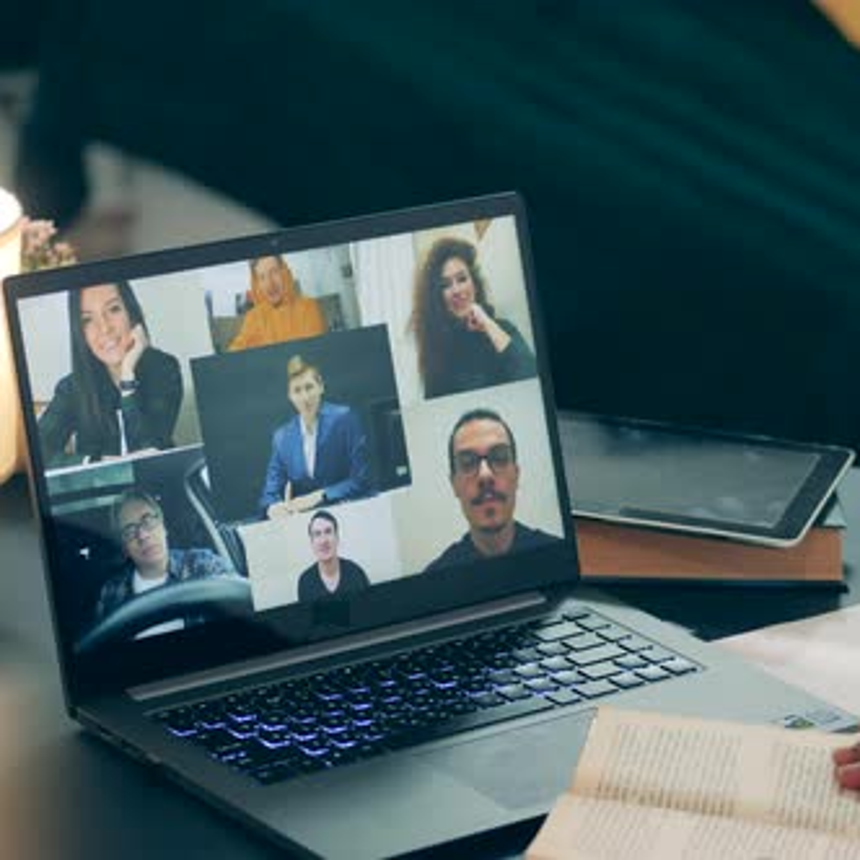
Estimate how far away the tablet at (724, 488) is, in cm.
234.1
